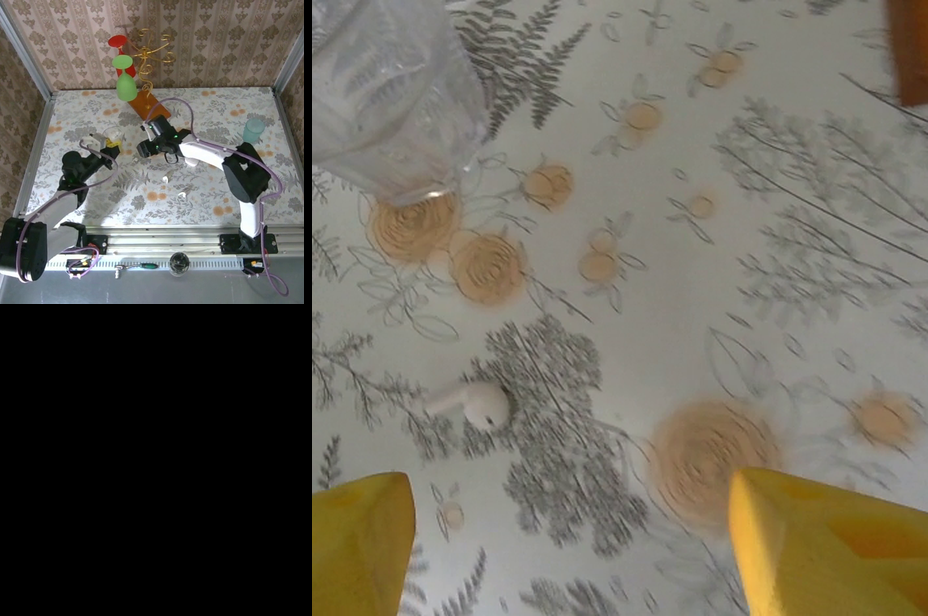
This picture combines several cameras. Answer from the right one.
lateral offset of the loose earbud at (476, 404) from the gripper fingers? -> 3.1 centimetres to the left
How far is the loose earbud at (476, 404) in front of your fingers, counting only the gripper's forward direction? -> 7.7 centimetres
